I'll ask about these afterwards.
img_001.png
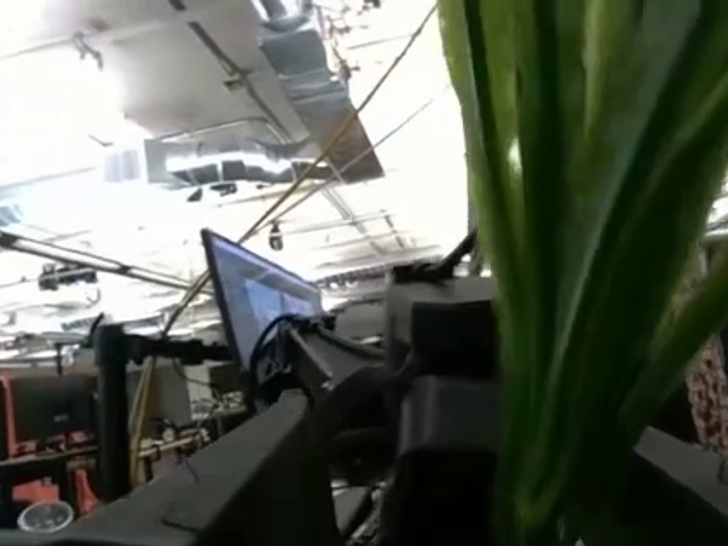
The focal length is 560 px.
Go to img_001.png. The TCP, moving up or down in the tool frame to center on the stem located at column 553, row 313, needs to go 1.1 inches up.
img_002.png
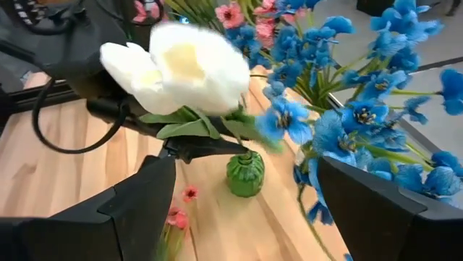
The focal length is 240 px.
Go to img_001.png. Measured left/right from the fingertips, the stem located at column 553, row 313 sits 0.6 inches right.
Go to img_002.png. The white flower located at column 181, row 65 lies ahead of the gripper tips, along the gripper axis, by 2.6 inches.
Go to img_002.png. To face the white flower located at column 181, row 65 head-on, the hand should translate 1.7 inches left and 1.5 inches up.
